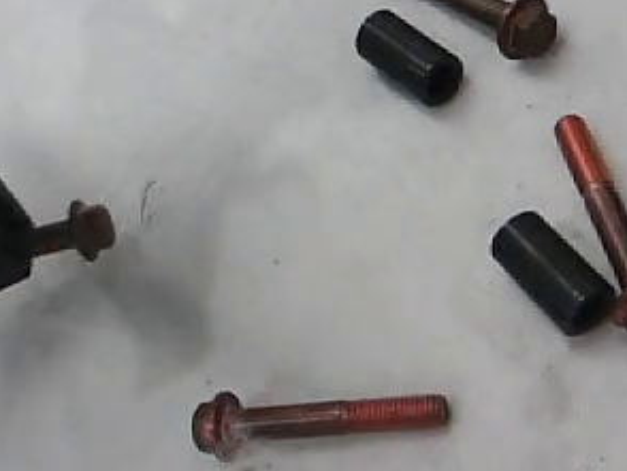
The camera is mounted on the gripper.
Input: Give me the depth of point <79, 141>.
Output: It's roughly 396 millimeters from the lens.
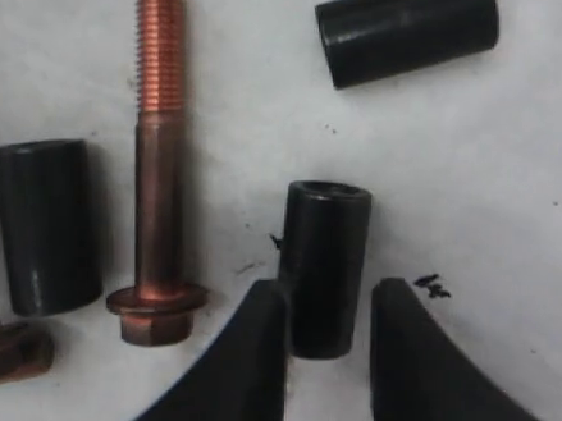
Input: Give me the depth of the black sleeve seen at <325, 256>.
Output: It's roughly 125 millimeters from the lens.
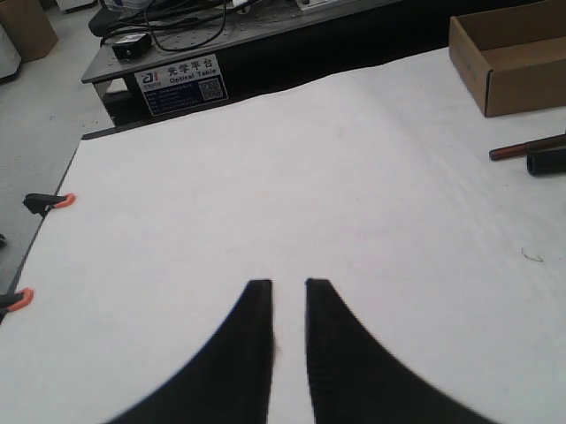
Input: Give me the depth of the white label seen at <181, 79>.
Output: It's roughly 634 millimeters from the lens.
